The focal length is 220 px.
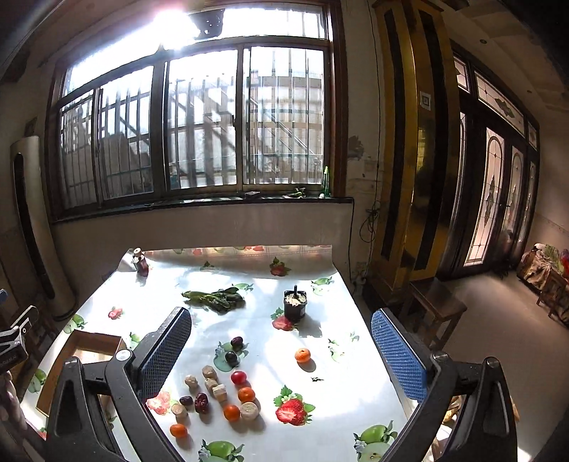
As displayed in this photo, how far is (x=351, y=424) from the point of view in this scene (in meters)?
0.28

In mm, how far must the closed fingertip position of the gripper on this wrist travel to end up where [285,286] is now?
582

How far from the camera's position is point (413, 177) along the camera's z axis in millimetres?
1075

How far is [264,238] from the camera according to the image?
4.870 ft

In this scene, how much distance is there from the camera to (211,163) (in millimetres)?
1407

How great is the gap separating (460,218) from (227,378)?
2263 mm

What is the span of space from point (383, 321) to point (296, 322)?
0.48 m

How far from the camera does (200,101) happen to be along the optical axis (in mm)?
1209

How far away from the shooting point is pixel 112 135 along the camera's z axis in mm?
1190

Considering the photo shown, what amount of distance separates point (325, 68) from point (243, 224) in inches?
50.23

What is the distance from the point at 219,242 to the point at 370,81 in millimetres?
1556

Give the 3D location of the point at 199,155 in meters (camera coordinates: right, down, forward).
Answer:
(-0.579, -0.637, 1.375)

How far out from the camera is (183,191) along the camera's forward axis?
1447 millimetres

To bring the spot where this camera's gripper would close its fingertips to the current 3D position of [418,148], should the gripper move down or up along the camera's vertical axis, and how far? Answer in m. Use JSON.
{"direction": "up", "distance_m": 0.588}

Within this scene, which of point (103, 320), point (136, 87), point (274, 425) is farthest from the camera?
point (136, 87)

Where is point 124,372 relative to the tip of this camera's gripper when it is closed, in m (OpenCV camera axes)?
(-0.057, 0.009, -0.077)

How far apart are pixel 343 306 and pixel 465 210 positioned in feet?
6.37

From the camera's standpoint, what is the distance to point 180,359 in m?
0.42

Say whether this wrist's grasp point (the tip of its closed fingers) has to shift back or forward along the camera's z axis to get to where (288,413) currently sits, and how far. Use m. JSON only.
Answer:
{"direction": "forward", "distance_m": 0.186}

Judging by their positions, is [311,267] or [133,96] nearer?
[311,267]

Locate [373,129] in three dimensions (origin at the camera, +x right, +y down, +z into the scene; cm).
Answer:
(63.0, -78.9, 123.4)

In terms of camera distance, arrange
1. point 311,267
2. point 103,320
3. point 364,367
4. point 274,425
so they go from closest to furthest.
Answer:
point 274,425 → point 364,367 → point 103,320 → point 311,267

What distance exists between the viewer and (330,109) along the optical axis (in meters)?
1.25

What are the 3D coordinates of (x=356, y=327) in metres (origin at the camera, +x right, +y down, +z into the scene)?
(0.184, 0.199, 0.483)

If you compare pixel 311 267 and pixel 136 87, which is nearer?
pixel 311 267

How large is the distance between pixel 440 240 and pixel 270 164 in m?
1.31
